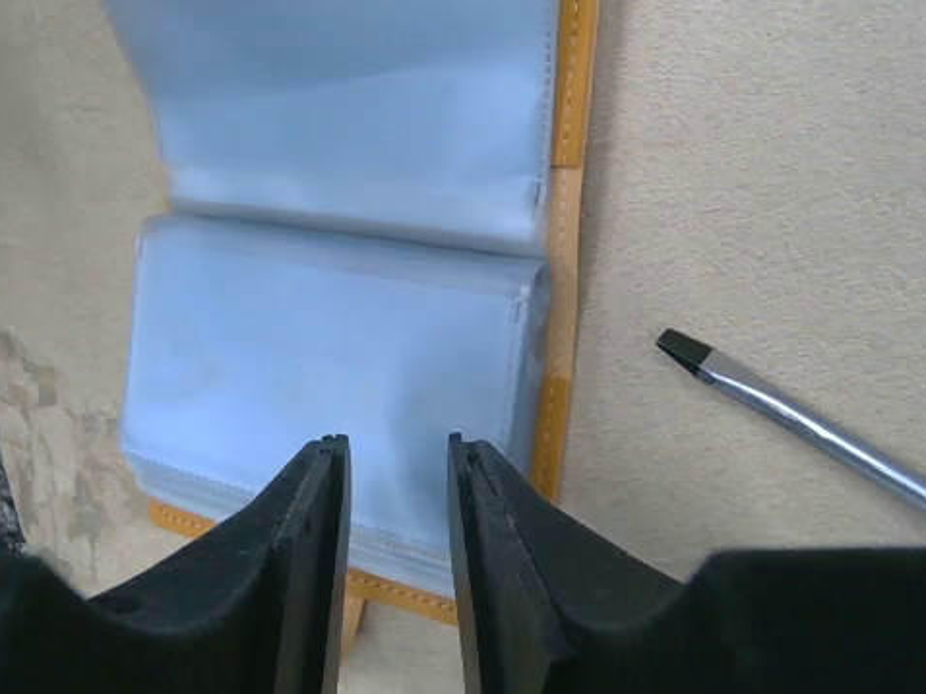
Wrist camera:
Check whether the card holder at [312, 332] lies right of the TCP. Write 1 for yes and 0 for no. 0
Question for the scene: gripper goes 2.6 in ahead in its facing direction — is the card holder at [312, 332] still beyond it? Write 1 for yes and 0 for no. 0
